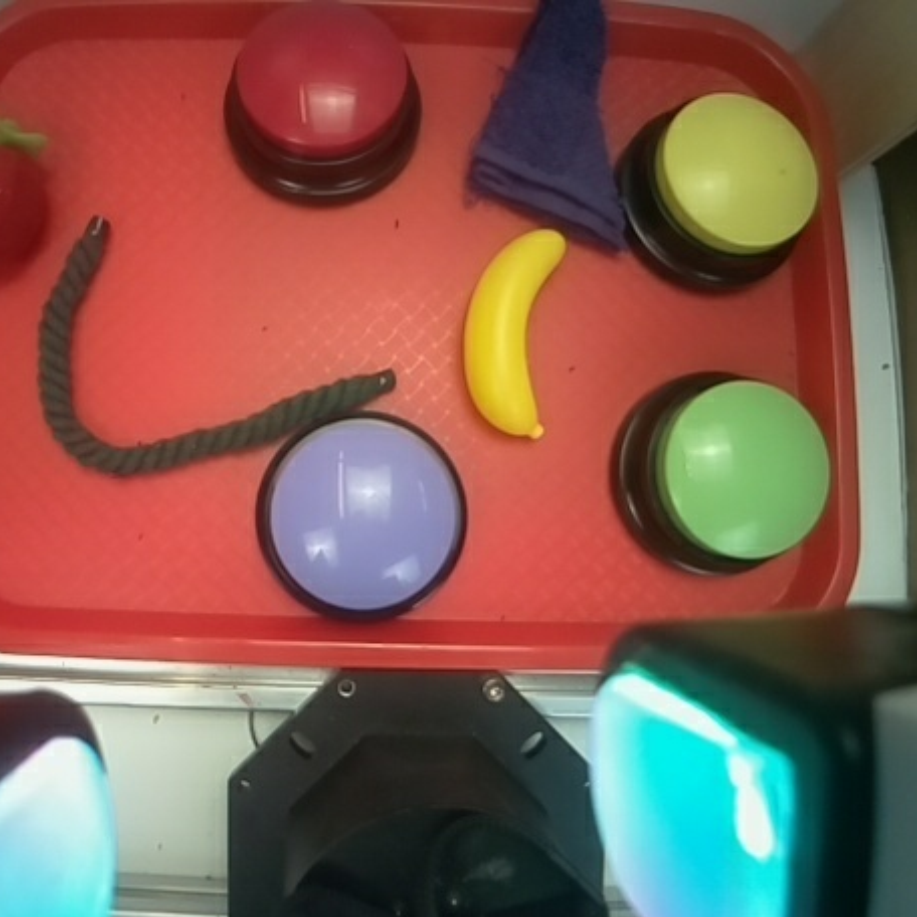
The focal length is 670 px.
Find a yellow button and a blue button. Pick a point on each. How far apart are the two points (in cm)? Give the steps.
Yellow button: pixel (737, 173), depth ≈ 25.9 cm
Blue button: pixel (362, 509), depth ≈ 25.3 cm
Offset across the image ≈ 20.5 cm
Depth offset = 25.9 − 25.3 = 0.6 cm
Distance = √(offset across the image² + depth offset²) = √(20.5² + 0.6²) = 20.5 cm
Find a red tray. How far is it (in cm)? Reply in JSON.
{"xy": [192, 602], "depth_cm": 28.2}
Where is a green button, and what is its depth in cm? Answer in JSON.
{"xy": [741, 467], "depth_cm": 25.3}
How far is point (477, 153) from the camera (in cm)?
28.0
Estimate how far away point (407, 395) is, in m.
0.29
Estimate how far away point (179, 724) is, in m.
0.28
